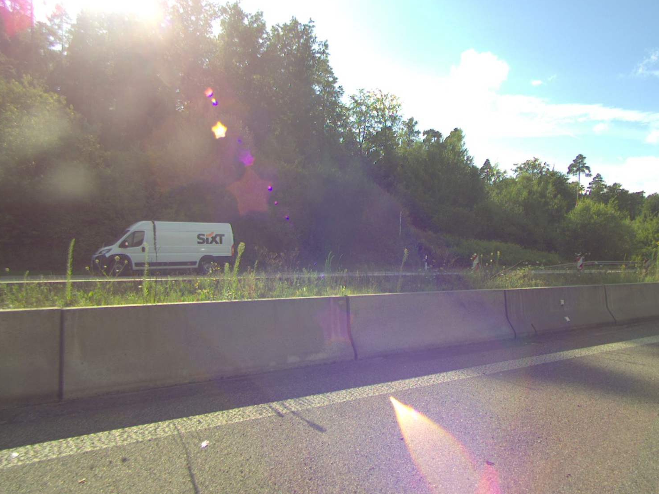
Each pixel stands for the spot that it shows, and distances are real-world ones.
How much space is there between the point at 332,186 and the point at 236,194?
8.16m

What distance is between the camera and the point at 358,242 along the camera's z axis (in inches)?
1353

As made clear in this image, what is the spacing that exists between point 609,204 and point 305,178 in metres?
44.0

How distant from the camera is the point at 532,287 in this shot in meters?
8.67

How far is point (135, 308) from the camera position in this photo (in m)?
4.63

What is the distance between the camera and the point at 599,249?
173ft

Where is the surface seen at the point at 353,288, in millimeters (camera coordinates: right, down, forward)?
(384, 654, 7199)

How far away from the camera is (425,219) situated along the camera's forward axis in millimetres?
55251

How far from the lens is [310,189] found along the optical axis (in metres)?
33.5

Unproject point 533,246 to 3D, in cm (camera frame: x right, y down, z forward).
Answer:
(2529, -9, 5577)

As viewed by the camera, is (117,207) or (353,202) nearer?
(117,207)

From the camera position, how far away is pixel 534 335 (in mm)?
8041

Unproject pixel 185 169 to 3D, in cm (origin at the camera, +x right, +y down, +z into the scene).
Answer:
(-861, -445, 2577)

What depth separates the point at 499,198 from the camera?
7269 centimetres

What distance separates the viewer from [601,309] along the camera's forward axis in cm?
984

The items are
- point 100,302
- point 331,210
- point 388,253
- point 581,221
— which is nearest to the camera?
point 100,302

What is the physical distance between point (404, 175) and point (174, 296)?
2365 inches

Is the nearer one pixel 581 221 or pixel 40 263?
pixel 40 263

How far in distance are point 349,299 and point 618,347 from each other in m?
4.49

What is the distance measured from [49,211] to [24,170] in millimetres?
2666

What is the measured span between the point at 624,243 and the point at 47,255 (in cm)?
6132

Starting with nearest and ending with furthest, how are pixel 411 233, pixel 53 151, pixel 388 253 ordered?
pixel 53 151 → pixel 388 253 → pixel 411 233

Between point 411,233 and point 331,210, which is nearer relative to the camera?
point 331,210
